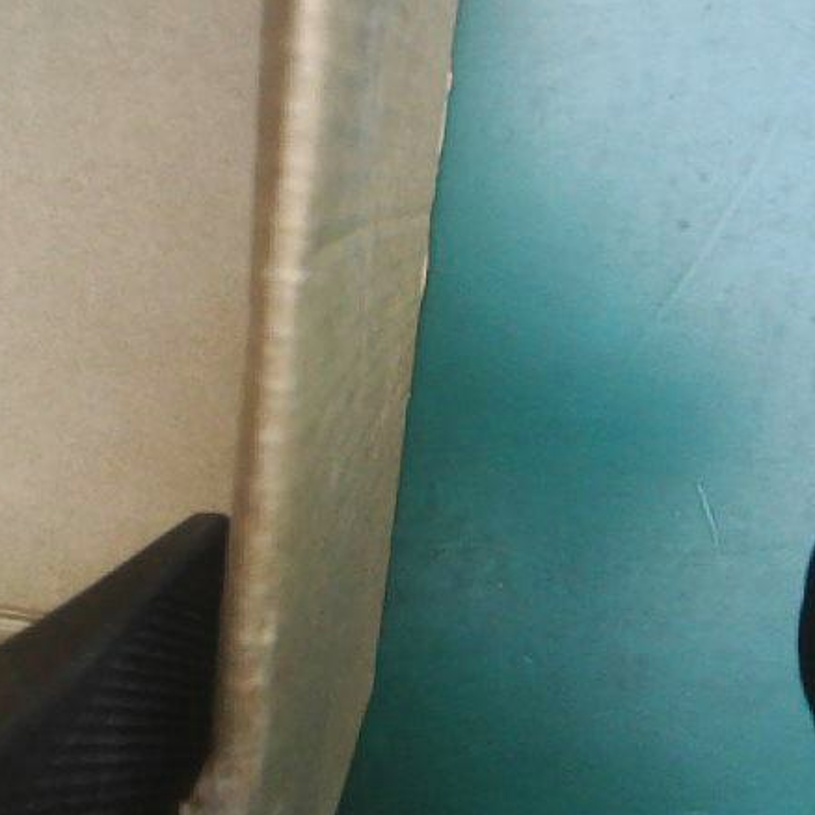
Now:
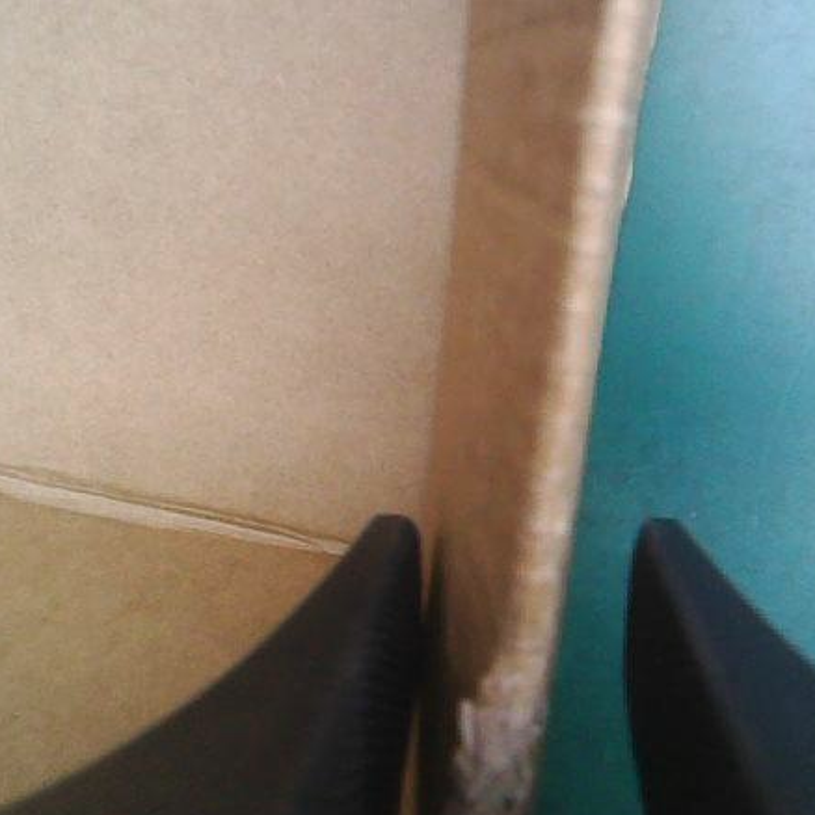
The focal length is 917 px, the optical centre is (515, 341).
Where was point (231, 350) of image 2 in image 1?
[34, 444]
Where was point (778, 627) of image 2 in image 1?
[583, 689]
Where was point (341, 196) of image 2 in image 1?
[146, 289]
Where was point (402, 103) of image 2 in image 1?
[205, 200]
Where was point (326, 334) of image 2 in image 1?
[133, 424]
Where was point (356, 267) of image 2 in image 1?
[162, 357]
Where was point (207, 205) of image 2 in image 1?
[7, 300]
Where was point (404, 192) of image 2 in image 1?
[209, 285]
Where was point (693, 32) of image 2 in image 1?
[478, 138]
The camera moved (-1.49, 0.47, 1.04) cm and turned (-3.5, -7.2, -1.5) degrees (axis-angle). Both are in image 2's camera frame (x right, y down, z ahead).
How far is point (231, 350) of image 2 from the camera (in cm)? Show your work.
Match in image 1: (34, 444)
Lens distortion: small
Without the rotation = (34, 444) rotated by (3.5, 7.2, 1.5) degrees = (173, 373)
Disparity in x = 173 − 231 = -58 px
Pixels from centre = 173 − 515 = -342 px
Depth = (focal length × move right − pixels from centre × move ahead) ÷ disparity = (917 × (-1.49) − (-342) × 1.04) ÷ (-58) = (-1366.33 − (-355.68)) ÷ (-58) = -1010.65 ÷ (-58) = 17.4 cm
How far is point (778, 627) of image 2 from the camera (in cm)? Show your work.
Match in image 1: (583, 689)
Lens distortion: small
Without the rotation = (583, 689) rotated by (3.5, 7.2, 1.5) degrees = (689, 635)
Disparity in x = 689 − 778 = -89 px
Pixels from centre = 689 − 515 = 174 px
Depth = (focal length × move right − pixels from centre × move ahead) ÷ disparity = (917 × (-1.49) − 174 × 1.04) ÷ (-89) = (-1366.33 − 180.96) ÷ (-89) = -1547.29 ÷ (-89) = 17.4 cm
